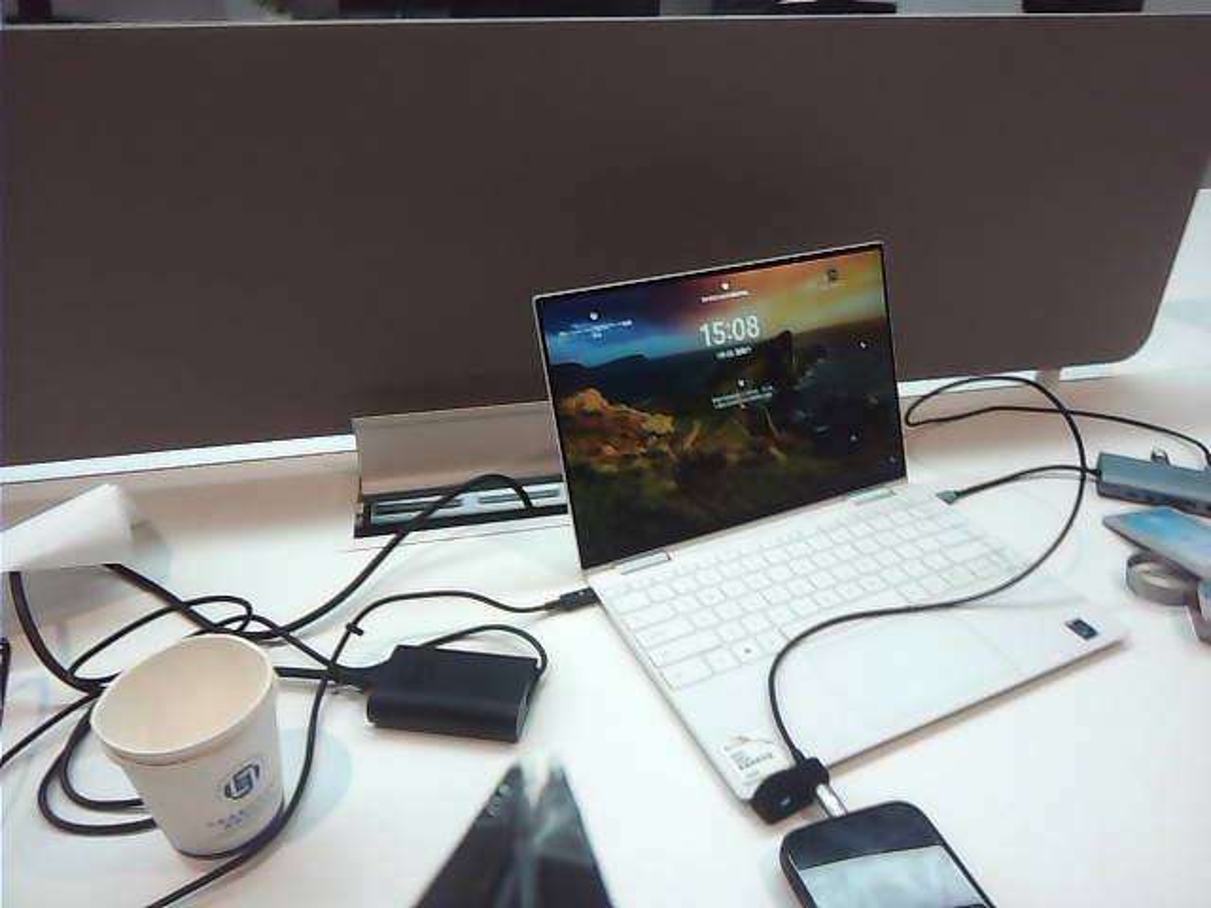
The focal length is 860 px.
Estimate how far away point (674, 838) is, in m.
0.434
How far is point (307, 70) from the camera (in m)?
0.601
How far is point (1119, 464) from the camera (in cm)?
72.3
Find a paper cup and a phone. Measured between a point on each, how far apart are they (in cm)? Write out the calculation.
Paper cup: pixel (186, 719), depth ~ 41.1 cm
Phone: pixel (880, 855), depth ~ 41.2 cm
Gap in the image plane ~ 33.7 cm
Depth gap = 41.2 - 41.1 = 0.1 cm
Distance = sqrt(gap in the image plane**2 + depth gap**2) = sqrt(33.7**2 + 0.1**2) = 33.7 cm
